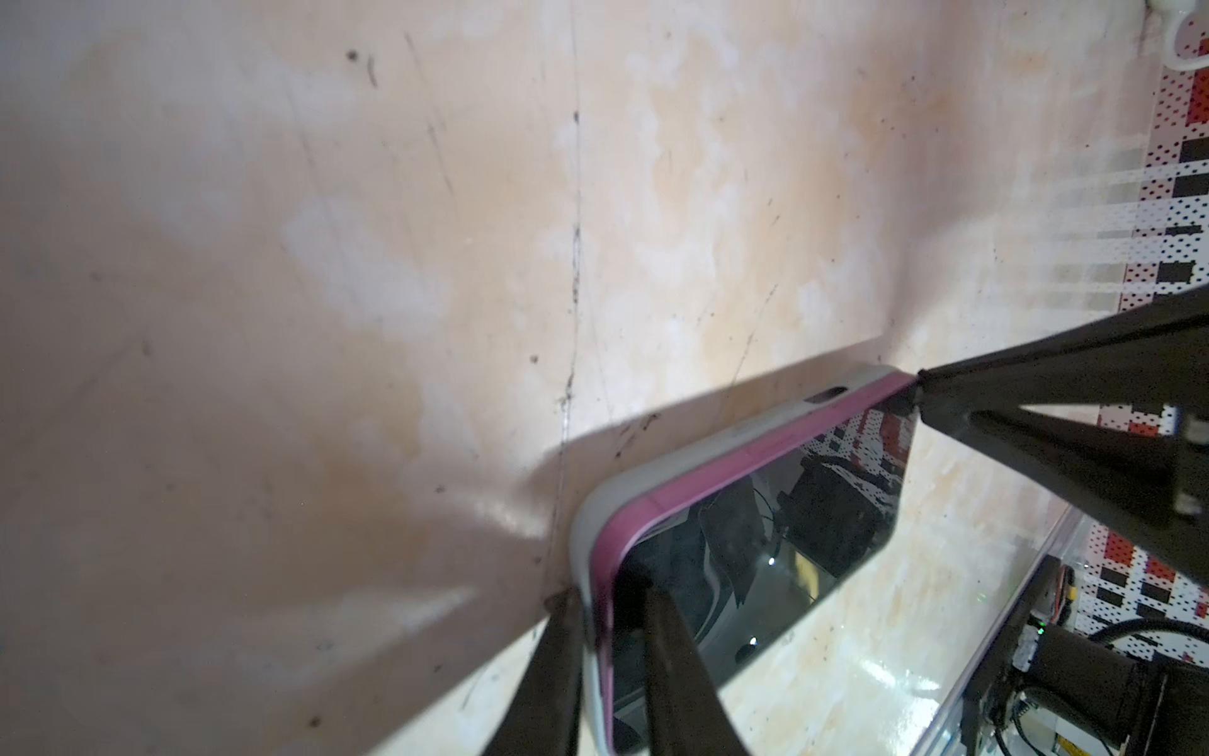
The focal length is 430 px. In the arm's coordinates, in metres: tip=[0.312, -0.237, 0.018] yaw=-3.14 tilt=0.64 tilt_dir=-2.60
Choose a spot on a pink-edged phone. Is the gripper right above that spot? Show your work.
Pink-edged phone: at (740, 523)
Where the gripper would land: (610, 620)
Gap right in the image ≈ 0.038 m
Gap up in the image ≈ 0.012 m
Image right, in the arm's axes = (cos(yaw), sin(yaw)) = (cos(-3.14), sin(-3.14)) = (-1.000, -0.002)
Image up, in the arm's axes = (-sin(yaw), cos(yaw)) = (0.002, -1.000)
Move = gap right * image right + gap up * image up = 0.038 * (-1.000, -0.002) + 0.012 * (0.002, -1.000) = (-0.038, -0.012) m
Target = tip + move = (0.312, -0.237) + (-0.038, -0.012) = (0.274, -0.249) m
Length of the move = sqrt((-0.038)^2 + (-0.012)^2) = 0.040 m
Lined up (within 0.02 m)? 0.040 >= 0.02, so no
